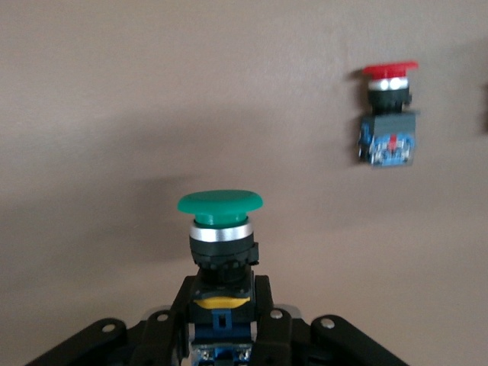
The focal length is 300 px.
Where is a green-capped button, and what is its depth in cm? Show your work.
Pixel: (224, 207)
Edges: (178, 208), (256, 208)
Span in pixels = 256 - 178 = 78 px
Real span ≈ 3.6 cm
Depth = focal length · real span / span in pixels = 300 · 3.6 / 78 = 13.8 cm
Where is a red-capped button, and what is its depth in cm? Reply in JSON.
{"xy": [385, 70], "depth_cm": 21.5}
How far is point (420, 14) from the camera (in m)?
0.229
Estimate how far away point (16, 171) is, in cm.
25.8
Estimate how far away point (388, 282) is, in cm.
29.5
